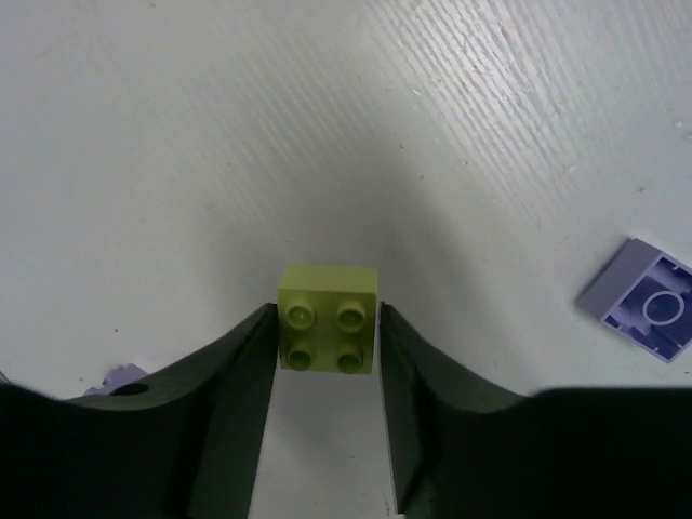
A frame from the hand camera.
If the image were mirrored left-to-right, which side would the purple lego at (640, 296) be on relative to the yellow-green lego at (328, 303), left or right?
left

Someone behind the camera has a finger on the purple lego at (640, 296). Should I tell them to slide it left or right to reach the yellow-green lego at (328, 303)?
left

